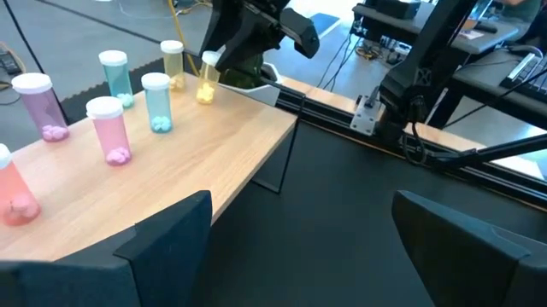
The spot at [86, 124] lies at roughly 0.297 meters from the camera.
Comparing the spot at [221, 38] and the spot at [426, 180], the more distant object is the spot at [426, 180].
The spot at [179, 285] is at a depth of 0.080 meters.
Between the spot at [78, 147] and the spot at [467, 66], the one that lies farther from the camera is the spot at [467, 66].
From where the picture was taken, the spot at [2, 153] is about 0.176 meters away.
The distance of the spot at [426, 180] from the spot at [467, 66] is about 0.610 meters.
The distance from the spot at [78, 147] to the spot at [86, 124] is 0.038 meters.
